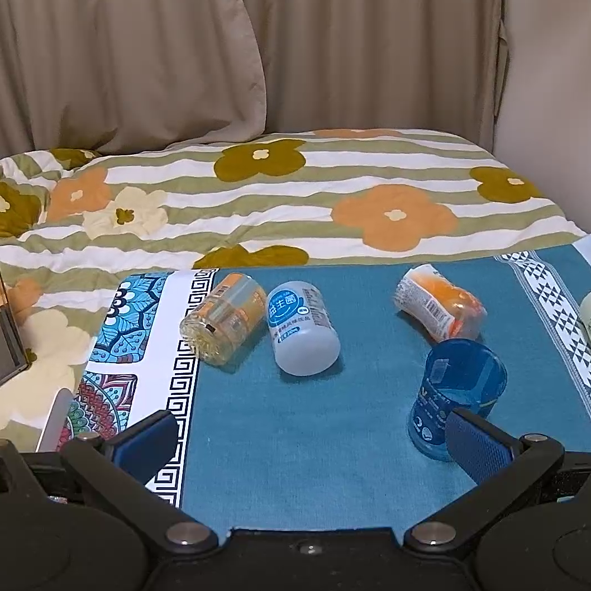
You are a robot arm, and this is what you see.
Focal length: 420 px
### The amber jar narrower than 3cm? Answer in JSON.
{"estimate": false}

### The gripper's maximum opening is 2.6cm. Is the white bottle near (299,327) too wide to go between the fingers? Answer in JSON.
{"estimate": true}

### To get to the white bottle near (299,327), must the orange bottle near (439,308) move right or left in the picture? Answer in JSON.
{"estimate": "left"}

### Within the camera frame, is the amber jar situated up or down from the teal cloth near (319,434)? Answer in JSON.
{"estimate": "up"}

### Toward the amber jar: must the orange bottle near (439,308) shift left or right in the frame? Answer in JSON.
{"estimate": "left"}

